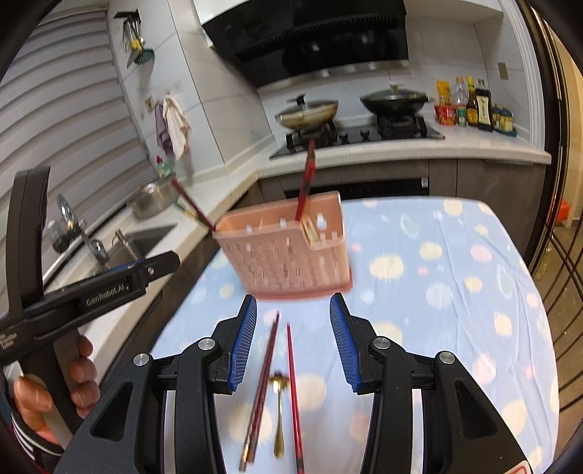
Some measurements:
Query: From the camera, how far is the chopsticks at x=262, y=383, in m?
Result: 0.261 m.
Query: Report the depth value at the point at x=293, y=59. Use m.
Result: 0.894 m.
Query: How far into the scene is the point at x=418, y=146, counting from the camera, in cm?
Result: 65.2 cm.
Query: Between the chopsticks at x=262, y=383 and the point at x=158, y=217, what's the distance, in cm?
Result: 81.2 cm.
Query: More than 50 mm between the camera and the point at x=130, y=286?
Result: Yes.
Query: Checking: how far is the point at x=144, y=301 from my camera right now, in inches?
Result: 16.3 in.
